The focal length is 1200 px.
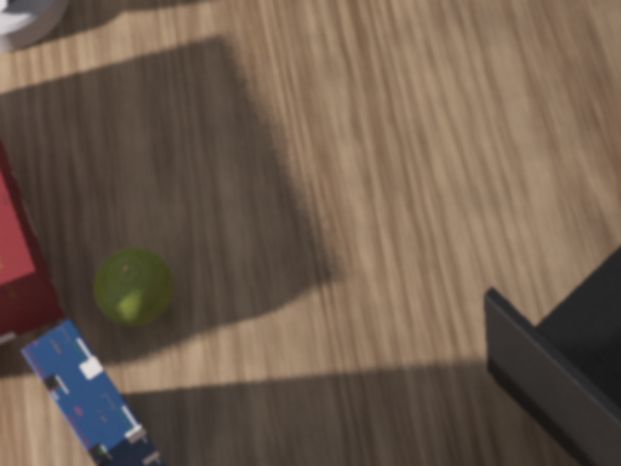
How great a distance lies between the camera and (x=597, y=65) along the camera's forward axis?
1.055 m

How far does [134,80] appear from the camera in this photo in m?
1.066

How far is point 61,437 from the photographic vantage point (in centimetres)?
93.6

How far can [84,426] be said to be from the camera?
767 millimetres

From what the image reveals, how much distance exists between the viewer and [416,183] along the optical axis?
101.3 centimetres

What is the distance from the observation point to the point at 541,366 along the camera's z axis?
0.745m
